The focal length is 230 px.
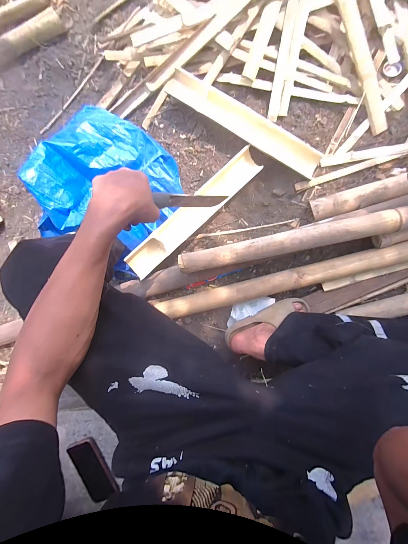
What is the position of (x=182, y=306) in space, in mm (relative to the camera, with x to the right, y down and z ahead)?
(-71, 112, 738)

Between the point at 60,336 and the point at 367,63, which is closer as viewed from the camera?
the point at 60,336

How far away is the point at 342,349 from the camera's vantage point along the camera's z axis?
464mm

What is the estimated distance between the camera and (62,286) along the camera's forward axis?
276 mm

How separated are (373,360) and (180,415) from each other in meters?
0.36

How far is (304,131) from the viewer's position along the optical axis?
72.9cm

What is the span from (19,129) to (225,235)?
0.83 m

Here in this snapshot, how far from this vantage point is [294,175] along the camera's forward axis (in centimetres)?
73.0

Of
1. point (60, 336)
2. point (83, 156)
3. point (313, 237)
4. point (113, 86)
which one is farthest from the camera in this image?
point (113, 86)

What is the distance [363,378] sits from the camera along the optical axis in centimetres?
40.2

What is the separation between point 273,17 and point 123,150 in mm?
552

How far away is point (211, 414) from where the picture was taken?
0.37 metres

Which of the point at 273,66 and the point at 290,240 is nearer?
the point at 290,240

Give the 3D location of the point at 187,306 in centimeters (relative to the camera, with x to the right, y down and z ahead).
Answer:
(-5.2, 11.1, 73.8)

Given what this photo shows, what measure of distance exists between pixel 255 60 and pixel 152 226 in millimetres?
570

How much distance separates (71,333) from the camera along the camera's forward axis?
0.28 meters

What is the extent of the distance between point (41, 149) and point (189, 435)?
766mm

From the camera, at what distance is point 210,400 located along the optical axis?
0.37 meters

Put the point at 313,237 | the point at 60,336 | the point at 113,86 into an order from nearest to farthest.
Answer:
the point at 60,336, the point at 313,237, the point at 113,86

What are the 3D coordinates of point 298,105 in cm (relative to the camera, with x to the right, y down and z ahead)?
(29.2, -51.8, 71.3)

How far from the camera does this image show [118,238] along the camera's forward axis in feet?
2.10

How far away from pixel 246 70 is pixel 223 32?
109 mm
